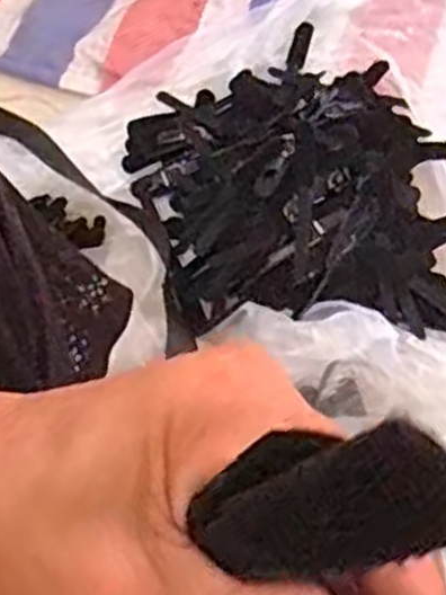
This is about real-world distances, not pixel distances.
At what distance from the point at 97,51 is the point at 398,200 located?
341 millimetres

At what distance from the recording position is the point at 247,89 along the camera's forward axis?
0.752m

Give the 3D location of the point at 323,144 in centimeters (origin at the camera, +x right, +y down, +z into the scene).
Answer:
(8.4, -12.8, 69.8)

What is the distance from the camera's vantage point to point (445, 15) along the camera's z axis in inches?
31.68

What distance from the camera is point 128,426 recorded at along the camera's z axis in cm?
17.3

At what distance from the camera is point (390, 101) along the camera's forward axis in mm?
752

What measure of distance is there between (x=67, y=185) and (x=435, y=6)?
0.400 meters

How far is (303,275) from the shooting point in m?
0.701

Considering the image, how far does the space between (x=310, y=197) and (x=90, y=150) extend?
220mm

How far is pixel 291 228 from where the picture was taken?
0.701 meters

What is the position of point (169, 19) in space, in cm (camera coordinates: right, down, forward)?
(-5.4, -28.0, 83.4)

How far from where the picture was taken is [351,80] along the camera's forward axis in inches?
30.39

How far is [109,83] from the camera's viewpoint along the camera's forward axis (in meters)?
0.814

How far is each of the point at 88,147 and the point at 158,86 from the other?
0.087m

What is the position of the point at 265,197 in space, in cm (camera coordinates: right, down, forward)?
(3.5, -8.4, 70.4)

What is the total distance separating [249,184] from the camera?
70.8 cm
